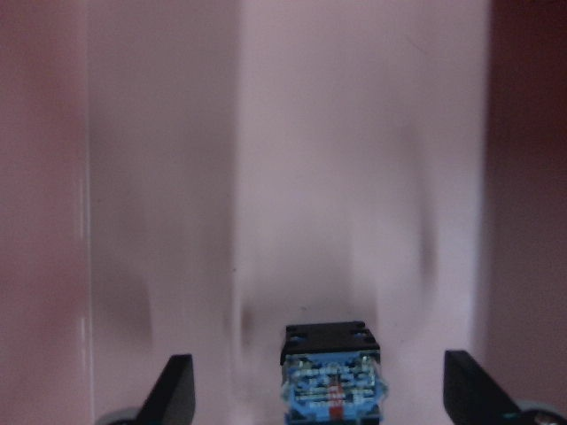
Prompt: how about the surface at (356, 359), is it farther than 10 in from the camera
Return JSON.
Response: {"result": false}

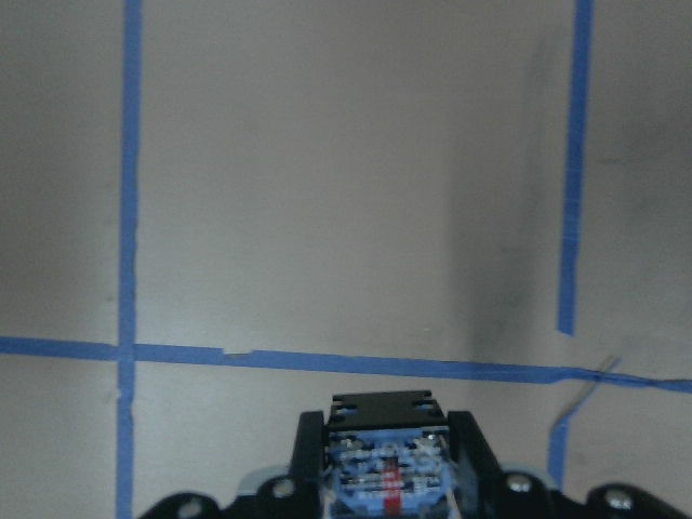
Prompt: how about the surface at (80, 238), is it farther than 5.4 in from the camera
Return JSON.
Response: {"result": true}

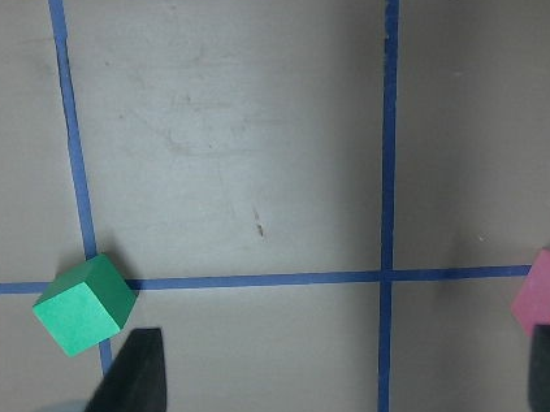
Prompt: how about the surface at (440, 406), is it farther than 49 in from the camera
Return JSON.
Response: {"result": false}

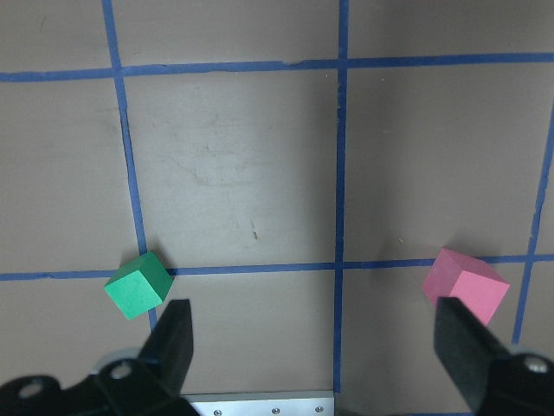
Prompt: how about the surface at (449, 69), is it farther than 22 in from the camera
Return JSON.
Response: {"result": false}

